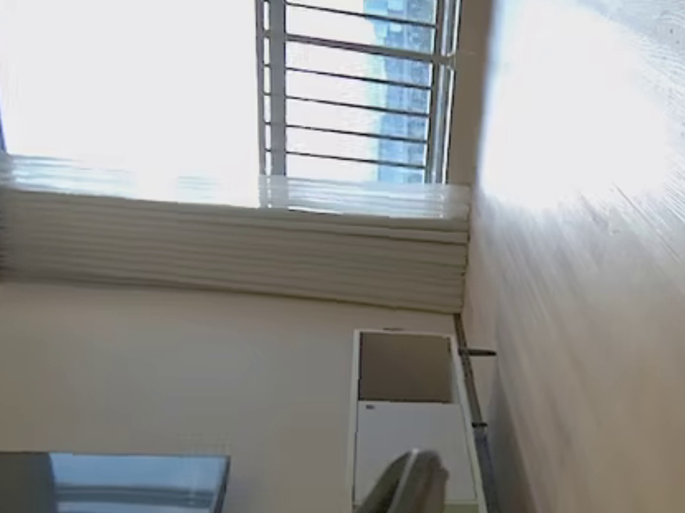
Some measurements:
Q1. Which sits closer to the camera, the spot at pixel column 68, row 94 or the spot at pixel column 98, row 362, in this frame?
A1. The spot at pixel column 98, row 362.

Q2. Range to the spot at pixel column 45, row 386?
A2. 3.37 m.

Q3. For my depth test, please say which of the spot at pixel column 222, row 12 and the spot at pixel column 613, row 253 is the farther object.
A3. The spot at pixel column 222, row 12.

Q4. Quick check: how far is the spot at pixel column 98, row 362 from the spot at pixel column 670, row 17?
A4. 2.77 m.

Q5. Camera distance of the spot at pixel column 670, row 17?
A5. 1.31 m.

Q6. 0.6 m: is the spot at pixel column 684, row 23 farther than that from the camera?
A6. Yes.

